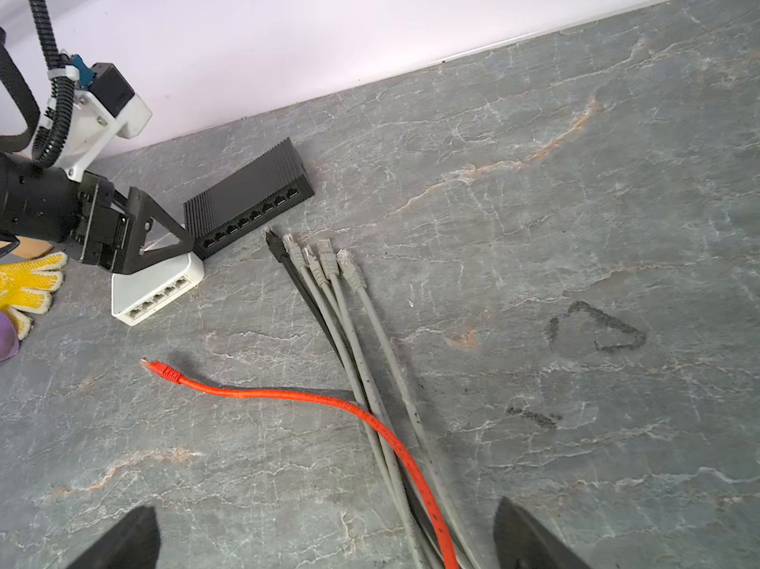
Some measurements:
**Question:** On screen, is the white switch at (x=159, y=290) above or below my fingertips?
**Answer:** above

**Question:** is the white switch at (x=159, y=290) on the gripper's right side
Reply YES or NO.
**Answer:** NO

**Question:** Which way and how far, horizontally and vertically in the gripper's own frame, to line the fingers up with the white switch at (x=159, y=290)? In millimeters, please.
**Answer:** 167 mm left and 61 mm down

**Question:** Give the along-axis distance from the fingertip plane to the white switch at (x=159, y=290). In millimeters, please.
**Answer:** 291 mm

